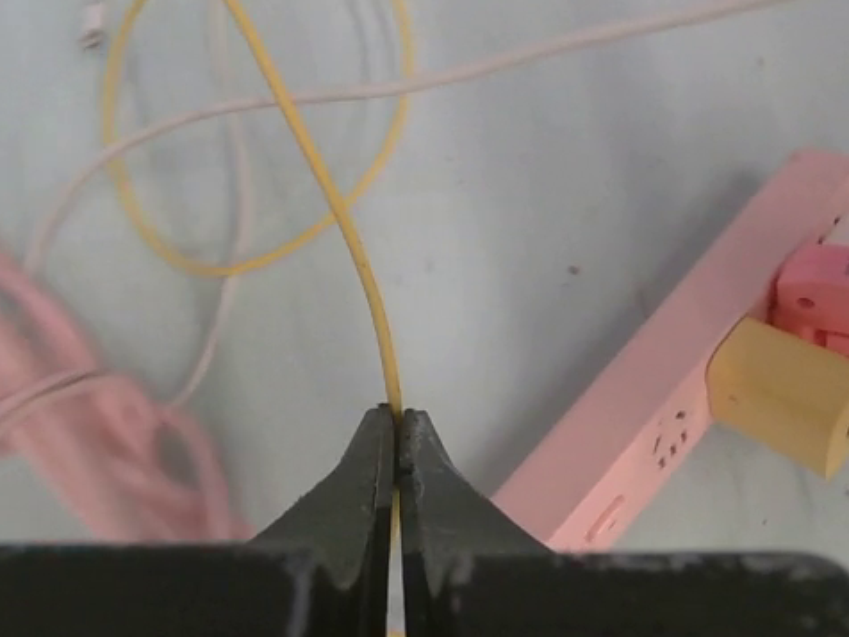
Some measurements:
the pink power strip distance along gripper axis ... 26 millimeters.
the yellow plug depth along approach from fingertips ... 39 millimeters.
the pink power strip left/right from fingers ... 67 millimeters to the right.
the yellow plug lateral side vs the fingertips ... Right.
